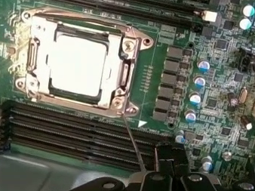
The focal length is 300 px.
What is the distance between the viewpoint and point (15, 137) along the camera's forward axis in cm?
26.3

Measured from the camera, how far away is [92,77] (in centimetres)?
23.1

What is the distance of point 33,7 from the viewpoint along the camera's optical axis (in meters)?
0.23

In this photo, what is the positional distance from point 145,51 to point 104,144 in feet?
0.29

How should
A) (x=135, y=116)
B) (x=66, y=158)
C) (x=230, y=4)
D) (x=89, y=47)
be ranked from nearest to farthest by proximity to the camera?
1. (x=230, y=4)
2. (x=89, y=47)
3. (x=135, y=116)
4. (x=66, y=158)

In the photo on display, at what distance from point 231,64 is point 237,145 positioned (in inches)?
2.67

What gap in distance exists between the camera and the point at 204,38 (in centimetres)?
21.5

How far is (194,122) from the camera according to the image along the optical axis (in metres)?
0.24

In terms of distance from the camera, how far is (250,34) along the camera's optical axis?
0.21 meters

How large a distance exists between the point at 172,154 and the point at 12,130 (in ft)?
0.55

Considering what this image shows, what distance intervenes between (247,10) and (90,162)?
17.6cm

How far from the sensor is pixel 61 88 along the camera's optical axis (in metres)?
0.24

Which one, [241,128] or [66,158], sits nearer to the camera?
[241,128]

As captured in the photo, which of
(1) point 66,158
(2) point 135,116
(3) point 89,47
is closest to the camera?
(3) point 89,47

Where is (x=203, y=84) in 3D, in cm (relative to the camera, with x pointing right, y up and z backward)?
(5.6, 0.8, -21.8)

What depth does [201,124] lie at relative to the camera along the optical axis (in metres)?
0.24

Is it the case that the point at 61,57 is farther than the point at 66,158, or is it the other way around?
the point at 66,158

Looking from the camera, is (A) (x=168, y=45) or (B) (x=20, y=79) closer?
(A) (x=168, y=45)

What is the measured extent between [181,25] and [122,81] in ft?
0.20

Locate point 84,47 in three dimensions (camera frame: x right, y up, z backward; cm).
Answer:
(-3.3, 3.7, -22.4)

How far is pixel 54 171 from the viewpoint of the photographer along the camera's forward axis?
261mm

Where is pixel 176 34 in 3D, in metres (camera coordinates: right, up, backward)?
(0.036, 0.046, -0.217)

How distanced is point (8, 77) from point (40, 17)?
61 mm
